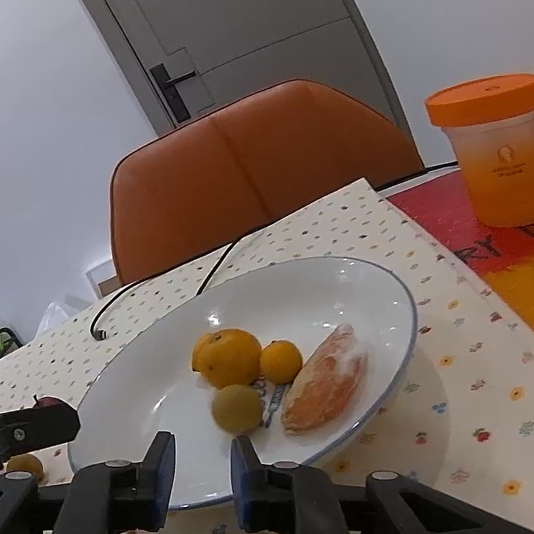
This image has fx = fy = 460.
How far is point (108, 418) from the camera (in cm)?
27.5
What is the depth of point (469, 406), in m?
0.180
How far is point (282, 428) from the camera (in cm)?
22.6
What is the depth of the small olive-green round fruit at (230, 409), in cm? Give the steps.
True size ≈ 2.6 cm
Edge pixels: (211, 409), (262, 409)
Size in the image = 262 − 211 = 51 px
Distance from the camera = focal length × true size ÷ size in the image = 460 × 2.6 ÷ 51 = 23.5 cm
